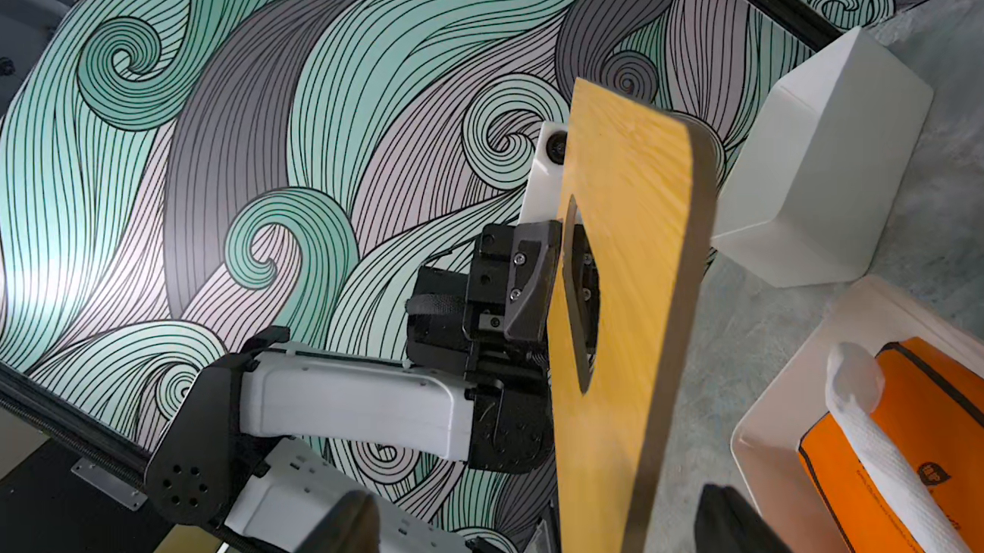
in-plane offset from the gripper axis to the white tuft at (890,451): 14.6 centimeters right / 8.2 centimeters down
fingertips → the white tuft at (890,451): 18.8 centimeters
